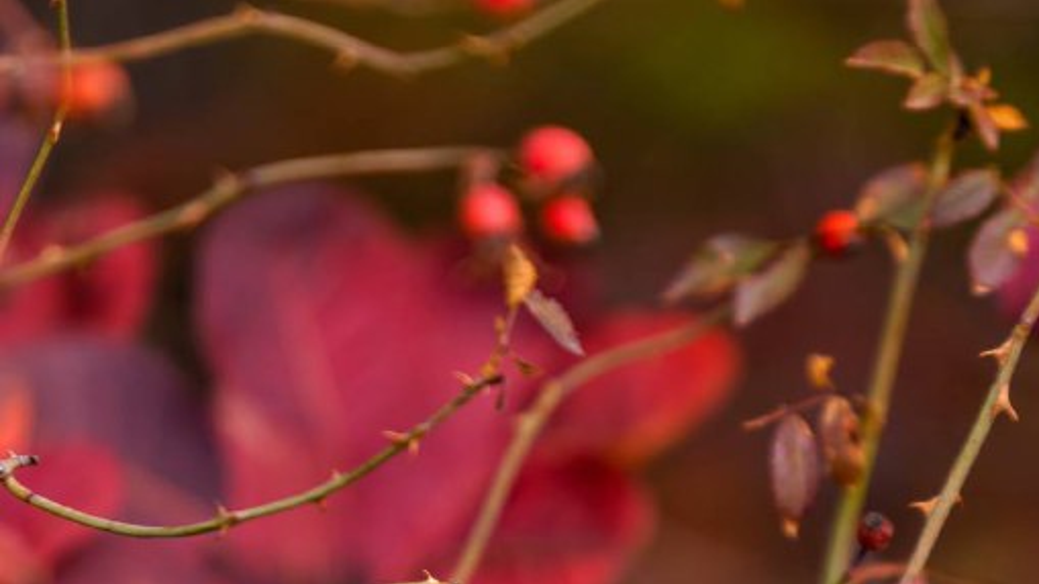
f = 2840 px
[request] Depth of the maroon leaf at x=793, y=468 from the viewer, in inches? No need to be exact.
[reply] 21 in
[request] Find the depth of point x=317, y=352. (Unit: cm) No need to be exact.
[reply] 72 cm
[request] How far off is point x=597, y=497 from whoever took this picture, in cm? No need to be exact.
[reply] 70 cm
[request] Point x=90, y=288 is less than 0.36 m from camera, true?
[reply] No
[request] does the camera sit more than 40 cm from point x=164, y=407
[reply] Yes
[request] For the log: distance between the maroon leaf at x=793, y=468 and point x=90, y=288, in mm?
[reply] 256 mm
